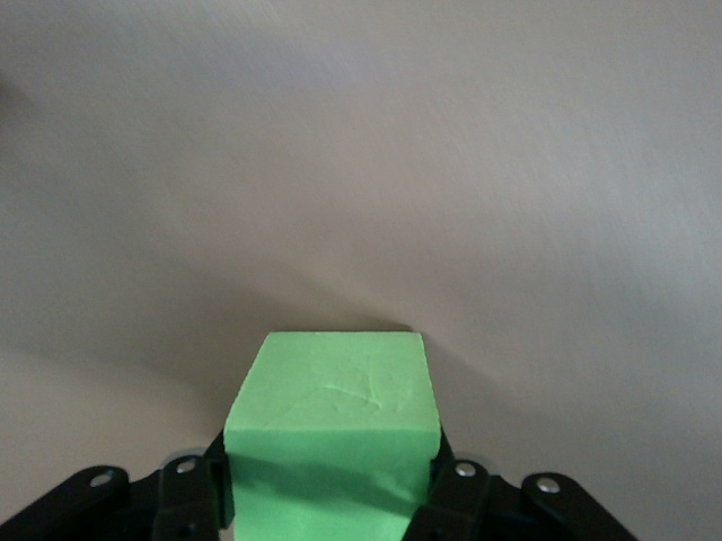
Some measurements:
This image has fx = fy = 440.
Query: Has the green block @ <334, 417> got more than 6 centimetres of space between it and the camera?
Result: yes
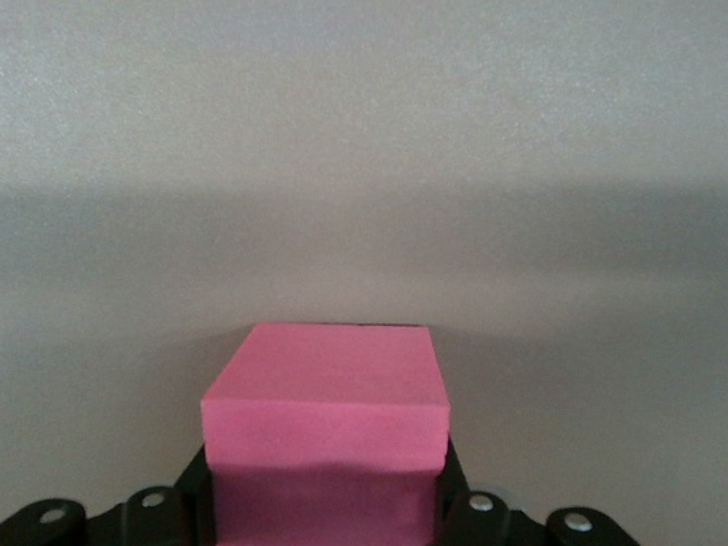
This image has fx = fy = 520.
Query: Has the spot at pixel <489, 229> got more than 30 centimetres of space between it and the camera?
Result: no
